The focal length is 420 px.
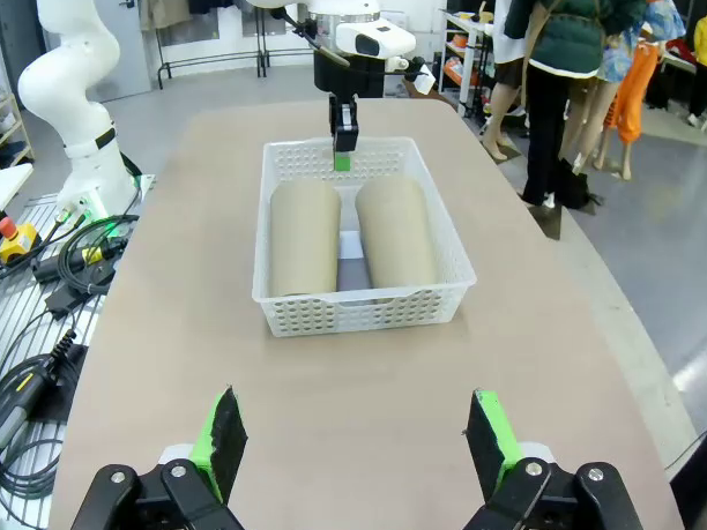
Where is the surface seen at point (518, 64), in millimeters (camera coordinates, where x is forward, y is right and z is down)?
(1863, 836, -1027)

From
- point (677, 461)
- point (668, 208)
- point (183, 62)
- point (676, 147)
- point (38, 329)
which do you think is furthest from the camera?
point (183, 62)

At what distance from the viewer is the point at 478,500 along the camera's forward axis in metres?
0.30

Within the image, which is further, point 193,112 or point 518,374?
point 193,112

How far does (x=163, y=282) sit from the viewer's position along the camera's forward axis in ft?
1.58

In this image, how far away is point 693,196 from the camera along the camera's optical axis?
2.33m

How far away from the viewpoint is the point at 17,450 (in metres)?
0.43

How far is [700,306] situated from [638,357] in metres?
0.64

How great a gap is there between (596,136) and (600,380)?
1.97 m

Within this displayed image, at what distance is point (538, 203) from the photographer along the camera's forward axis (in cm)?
200.7

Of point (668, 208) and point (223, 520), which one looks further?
point (668, 208)

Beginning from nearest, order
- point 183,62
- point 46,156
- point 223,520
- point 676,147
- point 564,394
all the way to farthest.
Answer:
point 223,520, point 564,394, point 46,156, point 676,147, point 183,62

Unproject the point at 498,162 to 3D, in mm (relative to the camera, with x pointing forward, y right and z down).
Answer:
(2399, 877, -626)

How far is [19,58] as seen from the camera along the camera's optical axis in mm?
3305

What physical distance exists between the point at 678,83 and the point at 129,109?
5837 millimetres

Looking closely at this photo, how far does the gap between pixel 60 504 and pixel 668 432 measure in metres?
1.72

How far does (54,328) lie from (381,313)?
57.7 cm

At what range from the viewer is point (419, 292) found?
38.8 cm

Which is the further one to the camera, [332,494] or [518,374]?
[518,374]

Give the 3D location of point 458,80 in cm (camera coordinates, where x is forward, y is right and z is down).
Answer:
(282.6, 76.7, -136.0)

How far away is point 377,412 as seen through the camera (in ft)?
1.20

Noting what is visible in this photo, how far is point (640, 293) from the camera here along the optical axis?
5.381 ft

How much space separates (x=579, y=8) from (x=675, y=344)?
4.810 feet
